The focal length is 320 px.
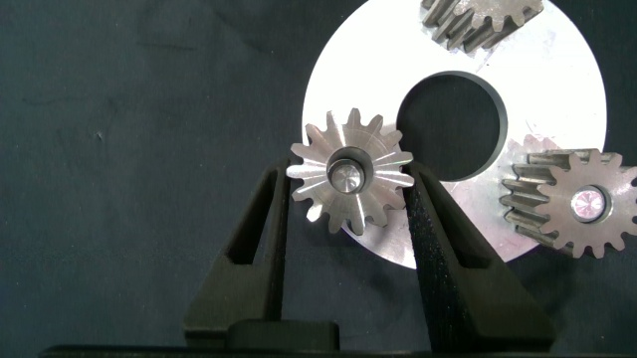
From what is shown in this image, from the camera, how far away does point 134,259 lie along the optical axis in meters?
0.168

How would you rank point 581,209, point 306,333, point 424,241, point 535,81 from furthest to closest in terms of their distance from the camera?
point 535,81, point 581,209, point 424,241, point 306,333

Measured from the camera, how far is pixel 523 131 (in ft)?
0.485

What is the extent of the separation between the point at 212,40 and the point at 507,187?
15.7 centimetres

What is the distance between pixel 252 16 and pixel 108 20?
2.83 inches

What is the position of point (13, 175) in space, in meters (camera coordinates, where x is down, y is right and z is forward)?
(-0.002, -0.159, 0.167)

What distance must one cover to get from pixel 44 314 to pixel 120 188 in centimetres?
8.3

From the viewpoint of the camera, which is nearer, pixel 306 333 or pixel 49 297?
pixel 306 333

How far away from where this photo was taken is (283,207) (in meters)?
0.099

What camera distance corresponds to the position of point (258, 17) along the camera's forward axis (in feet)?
0.511

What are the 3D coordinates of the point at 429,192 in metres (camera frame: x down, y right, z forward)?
(0.004, 0.036, 0.106)

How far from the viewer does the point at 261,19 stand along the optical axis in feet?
0.511

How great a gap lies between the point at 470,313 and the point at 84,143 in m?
0.186

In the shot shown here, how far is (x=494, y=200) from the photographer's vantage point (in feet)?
0.495

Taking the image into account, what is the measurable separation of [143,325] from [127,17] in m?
0.159

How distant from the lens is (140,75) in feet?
0.525

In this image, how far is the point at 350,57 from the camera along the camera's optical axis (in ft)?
0.489

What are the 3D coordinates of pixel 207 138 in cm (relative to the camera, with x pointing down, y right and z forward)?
(-2.0, -5.5, 16.1)

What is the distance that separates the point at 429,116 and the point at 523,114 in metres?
0.042

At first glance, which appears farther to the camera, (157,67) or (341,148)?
(157,67)

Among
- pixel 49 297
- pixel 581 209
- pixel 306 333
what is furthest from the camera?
pixel 49 297

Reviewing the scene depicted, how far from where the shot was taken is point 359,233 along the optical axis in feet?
0.344
